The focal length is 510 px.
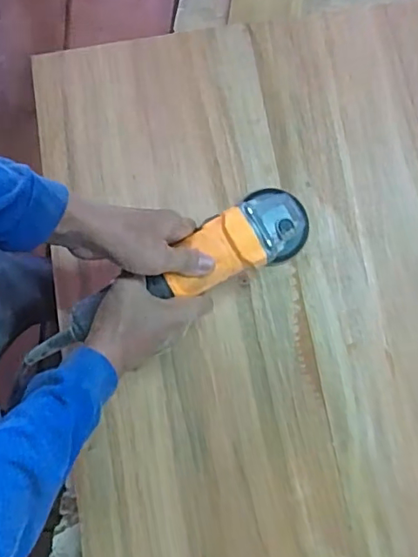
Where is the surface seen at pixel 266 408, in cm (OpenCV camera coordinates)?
(6.5, 14.3, 60.3)

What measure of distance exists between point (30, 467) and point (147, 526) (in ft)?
0.81

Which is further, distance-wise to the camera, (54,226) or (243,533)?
(243,533)

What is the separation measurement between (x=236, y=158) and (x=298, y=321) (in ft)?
0.69

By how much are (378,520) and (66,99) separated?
60.6 cm

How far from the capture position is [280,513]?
0.59 metres

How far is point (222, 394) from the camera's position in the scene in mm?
605

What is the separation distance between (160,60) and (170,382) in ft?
1.30

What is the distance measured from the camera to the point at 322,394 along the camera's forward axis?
0.60 metres

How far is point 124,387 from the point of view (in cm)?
60.3

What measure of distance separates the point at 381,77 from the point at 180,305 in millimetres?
397

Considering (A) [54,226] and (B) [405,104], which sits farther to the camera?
(B) [405,104]

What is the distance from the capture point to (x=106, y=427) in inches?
23.50

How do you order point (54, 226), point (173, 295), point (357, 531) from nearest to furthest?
1. point (54, 226)
2. point (173, 295)
3. point (357, 531)

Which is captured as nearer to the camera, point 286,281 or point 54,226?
point 54,226

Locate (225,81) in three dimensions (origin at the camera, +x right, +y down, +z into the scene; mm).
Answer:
(21, -252, 625)

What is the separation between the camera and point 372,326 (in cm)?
61.6

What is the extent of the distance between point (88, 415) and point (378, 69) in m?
0.53

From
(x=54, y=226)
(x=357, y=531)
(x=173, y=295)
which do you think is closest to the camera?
(x=54, y=226)

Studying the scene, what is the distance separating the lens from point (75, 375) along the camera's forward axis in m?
0.44

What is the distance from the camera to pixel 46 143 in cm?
62.8

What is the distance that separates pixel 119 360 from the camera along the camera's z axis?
46.7 centimetres

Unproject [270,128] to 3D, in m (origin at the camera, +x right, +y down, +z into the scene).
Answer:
(0.077, -0.189, 0.625)
